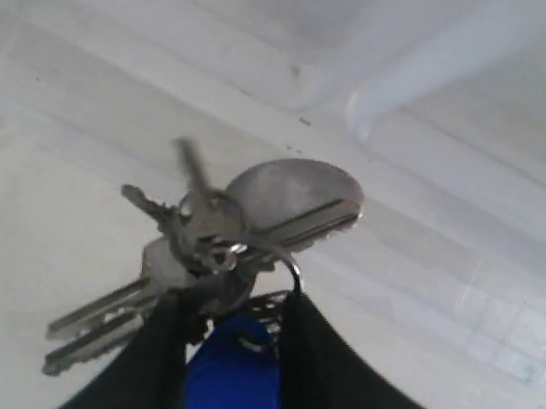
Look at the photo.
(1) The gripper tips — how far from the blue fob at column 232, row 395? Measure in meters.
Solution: 0.019 meters.
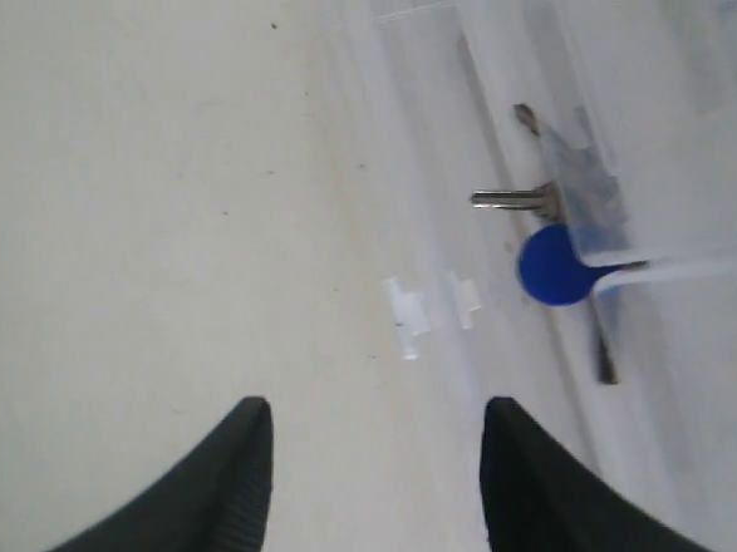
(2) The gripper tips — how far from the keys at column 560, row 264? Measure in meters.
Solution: 0.147 meters.
